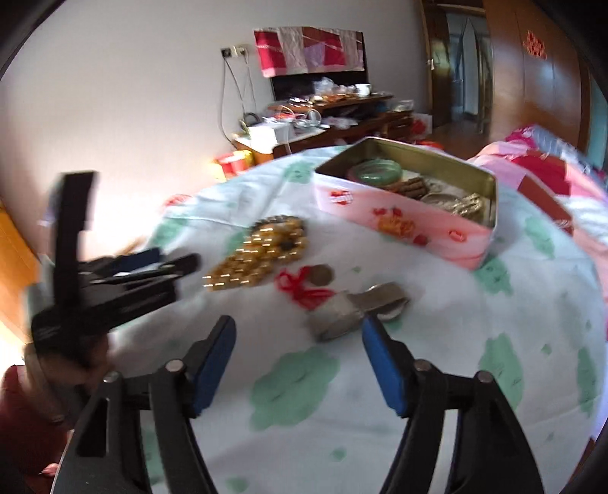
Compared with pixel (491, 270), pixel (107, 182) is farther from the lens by 33.8 inches.
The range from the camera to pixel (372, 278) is 7.4 inches.
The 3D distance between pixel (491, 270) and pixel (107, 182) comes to 65.6 inches.
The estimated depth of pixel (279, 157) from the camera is 44.8 inches.
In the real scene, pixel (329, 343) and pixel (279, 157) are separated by 45.4 inches, point to point.
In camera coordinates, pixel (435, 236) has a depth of 7.1 inches.
